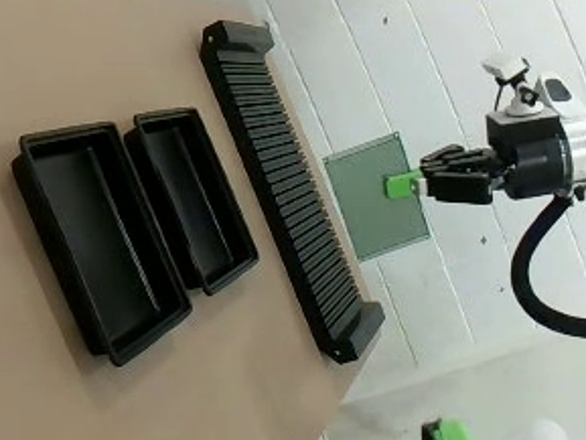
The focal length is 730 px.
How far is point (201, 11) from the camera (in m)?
1.014
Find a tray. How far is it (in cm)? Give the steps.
Pixel: (74, 173)
Endpoints: (56, 131), (147, 348)
Apparent size = √((147 - 56)² + (348 - 131)²) = 235 px
Actual size ≈ 19.1 cm
Depth = focal length · actual size / apparent size = 730 · 19.1 / 235 = 59.3 cm
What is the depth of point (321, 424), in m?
0.880
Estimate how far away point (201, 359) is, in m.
0.700
